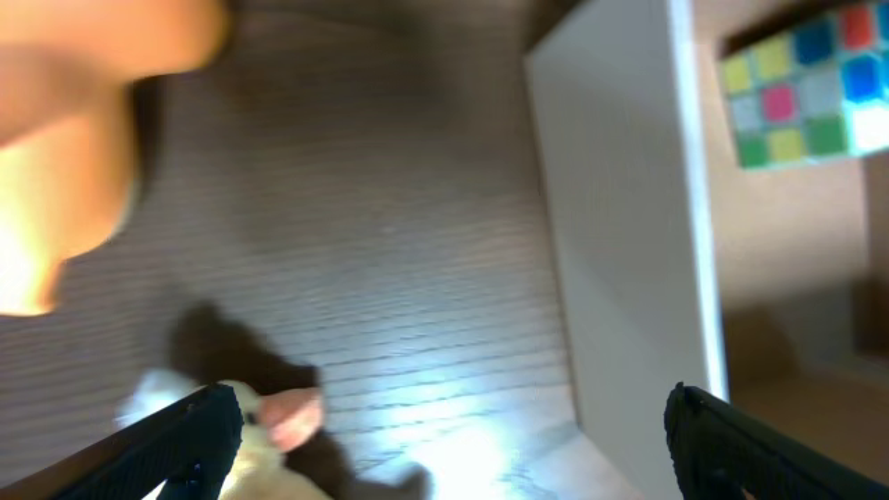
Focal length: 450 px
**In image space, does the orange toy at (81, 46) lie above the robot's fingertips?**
Yes.

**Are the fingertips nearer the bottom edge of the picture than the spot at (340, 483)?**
No.

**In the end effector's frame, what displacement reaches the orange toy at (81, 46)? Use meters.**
Approximately 0.103m to the left, 0.068m up and 0.068m forward.

